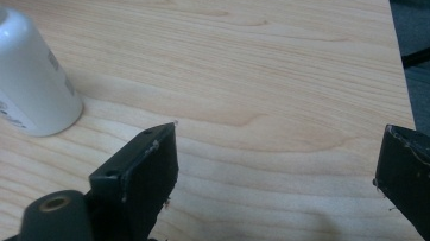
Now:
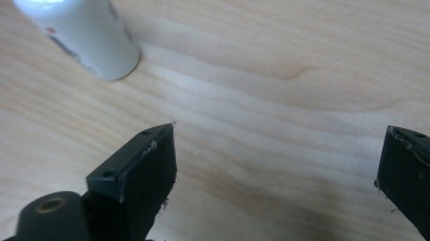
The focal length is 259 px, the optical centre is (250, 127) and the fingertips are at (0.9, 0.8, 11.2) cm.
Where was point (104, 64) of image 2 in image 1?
[38, 117]
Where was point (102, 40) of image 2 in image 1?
[37, 89]
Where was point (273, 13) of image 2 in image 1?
[222, 70]
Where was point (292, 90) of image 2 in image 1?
[246, 136]
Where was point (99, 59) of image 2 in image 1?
[32, 111]
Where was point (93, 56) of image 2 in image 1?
[24, 107]
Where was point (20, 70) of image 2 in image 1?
out of view
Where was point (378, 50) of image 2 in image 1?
[322, 96]
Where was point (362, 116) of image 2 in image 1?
[317, 155]
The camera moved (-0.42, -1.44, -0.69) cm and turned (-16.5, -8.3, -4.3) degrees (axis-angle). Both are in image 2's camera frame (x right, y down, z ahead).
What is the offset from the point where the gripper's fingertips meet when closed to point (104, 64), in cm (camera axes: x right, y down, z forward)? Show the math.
Same point in image 1: (38, 117)
Lens distortion: small
Corrected for the turn = (38, 117) rotated by (16.5, 8.3, 4.3) degrees = (88, 30)
Disparity in y = 30 - 64 = -34 px
Pixels from centre = 30 - 127 = -97 px
Depth = (focal length * move down - pixels from centre * move ahead) / disparity = (259 * (-1.44) - (-97) * (-0.69)) / (-34) = (-372.96 - 66.93) / (-34) = -439.89 / (-34) = 12.9 cm
Right of the camera = (x - centre x) * depth / focal length = (104 - 250) * 12.9 / 259 = -7.3 cm
Down from the camera = (y - centre y) * depth / focal length = (64 - 127) * 12.9 / 259 = -3.1 cm
Offset = (right, down, depth) - fingertips = (-7.3, -3.1, 12.9) - (0.9, 0.8, 11.2) = (-8.2, -3.9, 1.7) cm
Between the fingers? no
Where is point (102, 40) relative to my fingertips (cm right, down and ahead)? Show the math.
Same point in image 1: (37, 89)
Lens distortion: small
Corrected for the turn = (37, 89) rotated by (16.5, 8.3, 4.3) degrees = (84, 1)
Disparity in y = 1 - 40 = -39 px
Pixels from centre = 1 - 127 = -126 px
Depth = (focal length * move down - pixels from centre * move ahead) / disparity = (259 * (-1.44) - (-126) * (-0.69)) / (-39) = (-372.96 - 86.94) / (-39) = -459.9 / (-39) = 11.8 cm
Right of the camera = (x - centre x) * depth / focal length = (102 - 250) * 11.8 / 259 = -6.7 cm
Down from the camera = (y - centre y) * depth / focal length = (40 - 127) * 11.8 / 259 = -4.0 cm
Offset = (right, down, depth) - fingertips = (-6.7, -4.0, 11.8) - (0.9, 0.8, 11.2) = (-7.6, -4.8, 0.6) cm
Between the fingers? no
